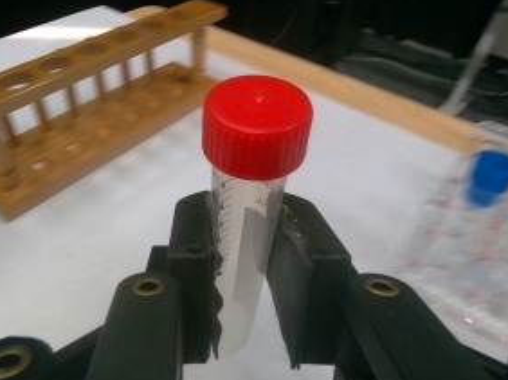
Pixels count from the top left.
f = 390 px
Width across the red cap at 258,107, please. Answer: That'd be about 16 mm.
